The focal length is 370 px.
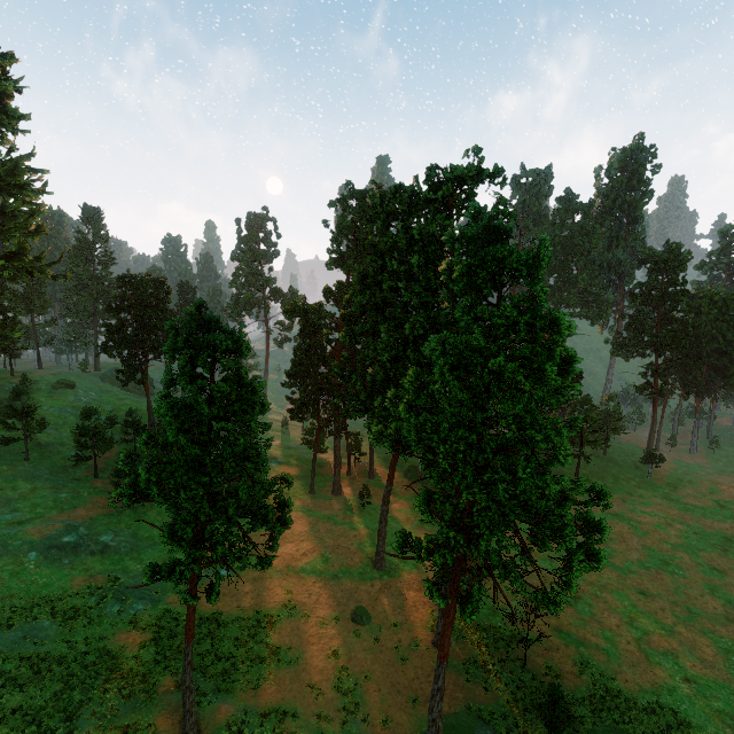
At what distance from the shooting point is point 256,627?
1134 inches

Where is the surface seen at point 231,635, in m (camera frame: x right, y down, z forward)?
(-10.25, 20.29, 27.69)

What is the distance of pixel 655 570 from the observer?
4009 centimetres

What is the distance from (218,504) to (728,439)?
3915 inches

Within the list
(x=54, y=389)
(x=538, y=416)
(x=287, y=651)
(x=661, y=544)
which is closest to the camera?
(x=538, y=416)

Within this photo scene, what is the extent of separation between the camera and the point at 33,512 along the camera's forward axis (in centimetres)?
3544

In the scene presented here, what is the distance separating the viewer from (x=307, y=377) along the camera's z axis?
4828 cm

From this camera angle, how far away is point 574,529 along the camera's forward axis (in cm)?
1484

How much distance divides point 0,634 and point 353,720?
912 inches

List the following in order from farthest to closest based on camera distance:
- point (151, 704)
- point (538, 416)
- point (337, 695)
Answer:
1. point (337, 695)
2. point (151, 704)
3. point (538, 416)

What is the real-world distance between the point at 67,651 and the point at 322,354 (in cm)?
3262

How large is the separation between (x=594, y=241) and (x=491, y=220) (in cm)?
6582

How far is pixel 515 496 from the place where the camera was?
17.5 metres

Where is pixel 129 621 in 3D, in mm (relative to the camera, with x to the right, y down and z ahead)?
(-17609, 18797, 27156)

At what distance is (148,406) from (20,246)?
80.5 feet

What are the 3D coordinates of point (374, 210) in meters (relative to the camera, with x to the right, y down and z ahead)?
(0.64, -13.43, 31.48)

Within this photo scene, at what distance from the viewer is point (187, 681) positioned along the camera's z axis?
20.2m

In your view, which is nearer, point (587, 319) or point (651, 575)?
point (651, 575)

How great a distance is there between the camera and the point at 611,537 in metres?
46.0

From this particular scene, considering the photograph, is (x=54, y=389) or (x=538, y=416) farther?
(x=54, y=389)

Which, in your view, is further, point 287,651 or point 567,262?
point 567,262

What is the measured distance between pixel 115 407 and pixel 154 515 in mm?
32370

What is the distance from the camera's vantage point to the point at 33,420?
41.3m
